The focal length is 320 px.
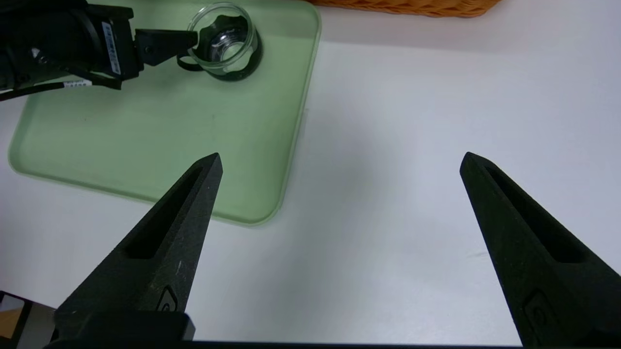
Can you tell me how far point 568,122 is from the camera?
30.2cm

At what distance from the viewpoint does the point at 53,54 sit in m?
0.246

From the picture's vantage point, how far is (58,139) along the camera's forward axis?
0.410 meters

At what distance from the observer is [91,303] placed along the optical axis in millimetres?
61

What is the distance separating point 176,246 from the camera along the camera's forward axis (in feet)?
0.260

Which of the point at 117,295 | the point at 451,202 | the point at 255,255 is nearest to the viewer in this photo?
the point at 117,295

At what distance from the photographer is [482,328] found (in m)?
0.280

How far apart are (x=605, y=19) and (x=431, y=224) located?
0.274 m

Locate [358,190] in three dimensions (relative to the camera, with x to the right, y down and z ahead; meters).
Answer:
(0.047, 0.015, 0.326)

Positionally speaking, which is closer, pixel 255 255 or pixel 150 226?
pixel 150 226

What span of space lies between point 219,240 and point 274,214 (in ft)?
0.226

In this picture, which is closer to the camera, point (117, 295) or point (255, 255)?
point (117, 295)

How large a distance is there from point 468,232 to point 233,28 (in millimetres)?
337

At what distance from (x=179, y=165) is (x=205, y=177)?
294 millimetres

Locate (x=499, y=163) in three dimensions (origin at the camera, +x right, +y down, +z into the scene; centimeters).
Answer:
(18.3, -1.3, 30.6)

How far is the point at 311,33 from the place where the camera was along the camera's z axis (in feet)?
1.216

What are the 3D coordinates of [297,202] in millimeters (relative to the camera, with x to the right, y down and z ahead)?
(-16, 28, 335)

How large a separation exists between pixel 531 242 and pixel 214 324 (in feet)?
1.065

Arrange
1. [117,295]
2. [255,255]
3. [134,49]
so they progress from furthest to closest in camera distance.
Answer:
[255,255] → [134,49] → [117,295]

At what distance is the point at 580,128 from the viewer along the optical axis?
0.299 m

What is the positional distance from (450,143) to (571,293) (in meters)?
0.274

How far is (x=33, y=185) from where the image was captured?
40.4cm
